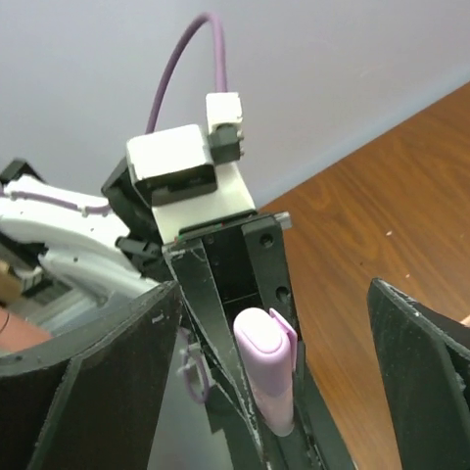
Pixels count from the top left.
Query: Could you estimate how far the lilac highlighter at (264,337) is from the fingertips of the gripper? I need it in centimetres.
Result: 2.2 cm.
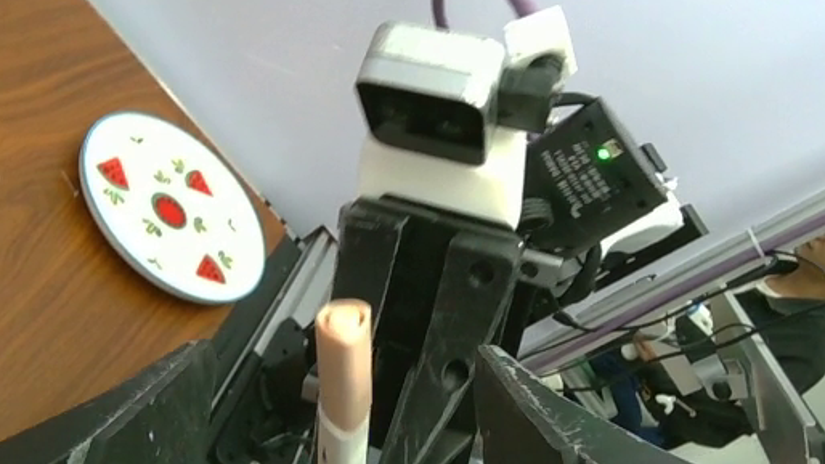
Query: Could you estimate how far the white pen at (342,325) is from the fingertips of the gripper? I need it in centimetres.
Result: 1.4 cm.
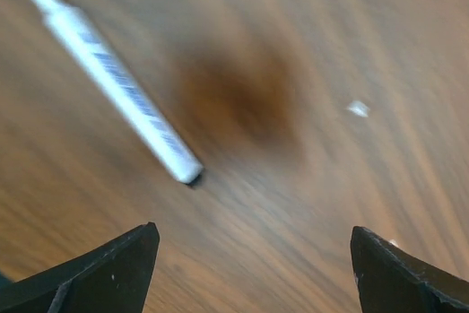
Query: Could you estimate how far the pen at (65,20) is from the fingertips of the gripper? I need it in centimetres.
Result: 11.8 cm.
